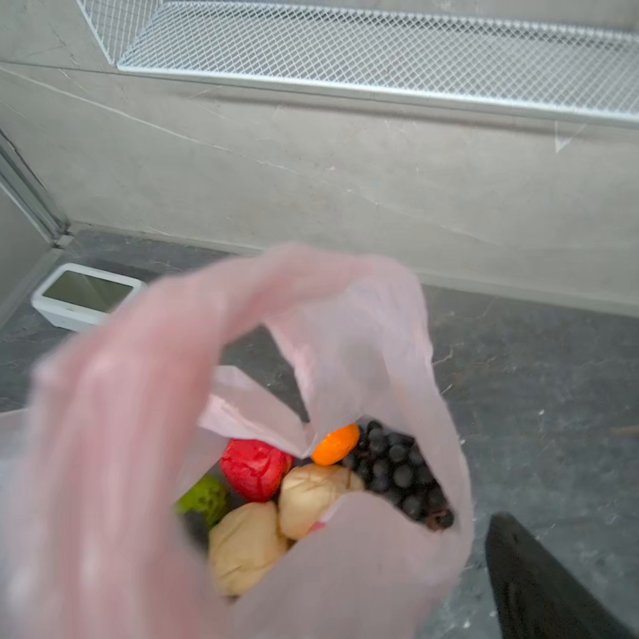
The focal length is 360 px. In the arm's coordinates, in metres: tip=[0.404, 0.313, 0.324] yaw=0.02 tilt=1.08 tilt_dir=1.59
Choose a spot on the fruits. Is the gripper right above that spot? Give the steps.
Fruits: at (302, 495)
Where the gripper would land: (344, 577)
Error right in the image ~ -0.039 m
Error up in the image ~ 0.058 m
Image right, in the arm's axes = (cos(yaw), sin(yaw)) = (cos(0.02), sin(0.02)) = (1.000, 0.020)
Image up, in the arm's axes = (-sin(yaw), cos(yaw)) = (-0.020, 1.000)
Move = error right * image right + error up * image up = -0.039 * (1.000, 0.020) + 0.058 * (-0.020, 1.000) = (-0.040, 0.057) m
New position = tip + move = (0.404, 0.313) + (-0.040, 0.057) = (0.364, 0.370) m
Length of the move = sqrt((-0.040)**2 + 0.057**2) = 0.070 m
Lined up (within 0.02 m)? 0.070 >= 0.02, so no
